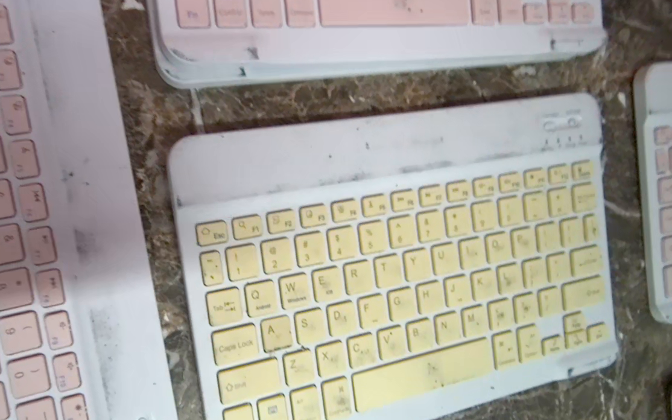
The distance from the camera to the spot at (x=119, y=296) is 15.5 cm.
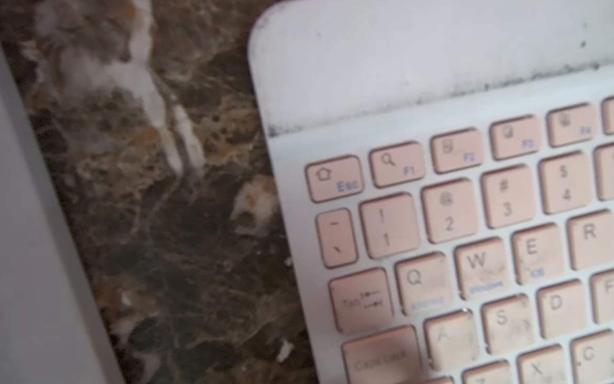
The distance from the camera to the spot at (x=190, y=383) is 9.7 cm.
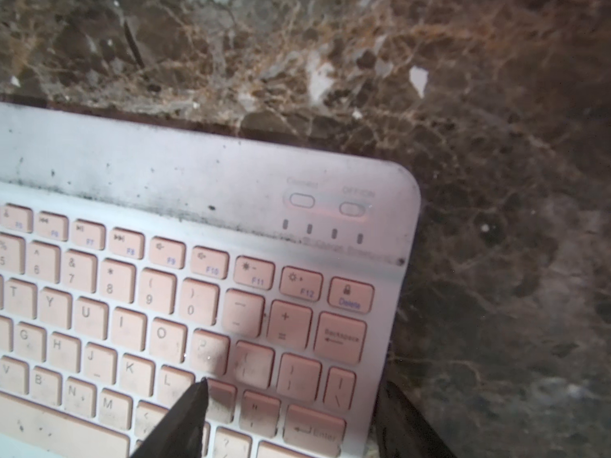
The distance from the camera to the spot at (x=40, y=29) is 9.9 cm.
